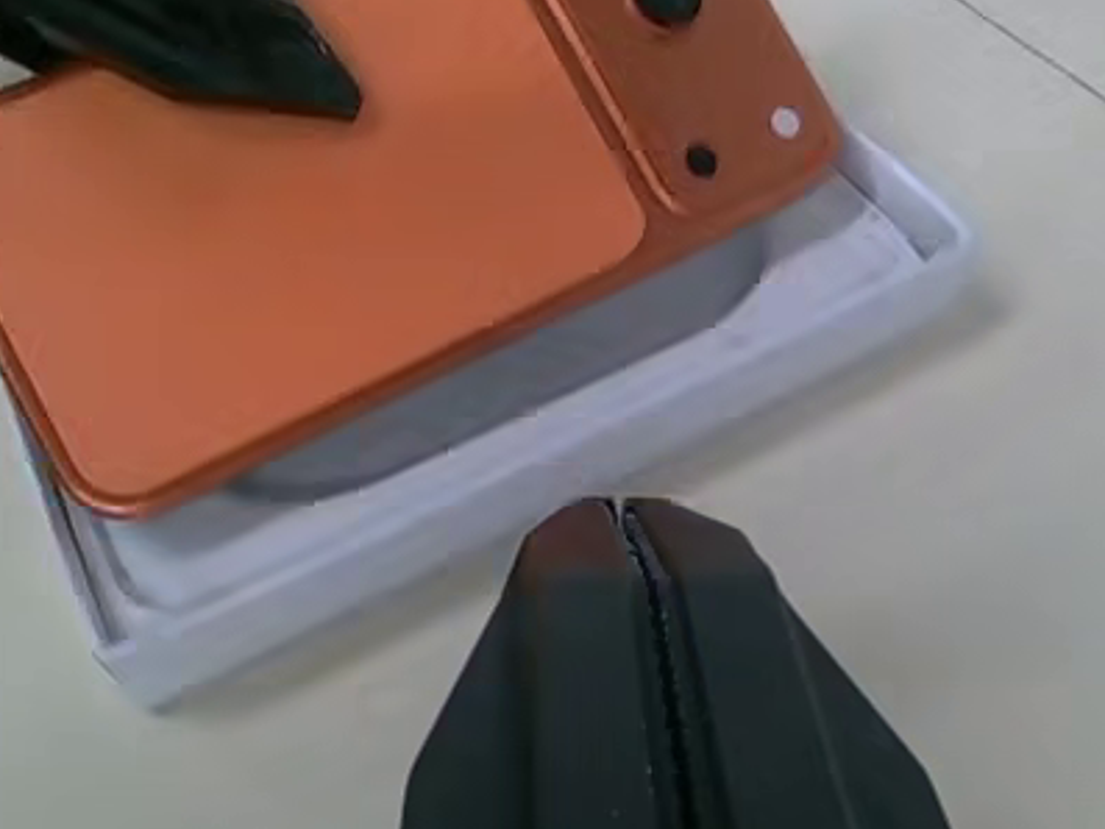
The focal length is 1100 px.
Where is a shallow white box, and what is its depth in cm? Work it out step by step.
Location: (212, 585)
Edges: (75, 584), (972, 240)
Span in pixels = √((972 - 75)² + (584 - 240)²) = 961 px
Actual span ≈ 18.7 cm
Distance from the camera = focal length · actual span / span in pixels = 1100 · 18.7 / 961 = 21.4 cm
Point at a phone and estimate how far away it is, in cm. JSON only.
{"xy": [502, 212], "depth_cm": 19.8}
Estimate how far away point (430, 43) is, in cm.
20.1
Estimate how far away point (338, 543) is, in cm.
19.7
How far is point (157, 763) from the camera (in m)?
0.180
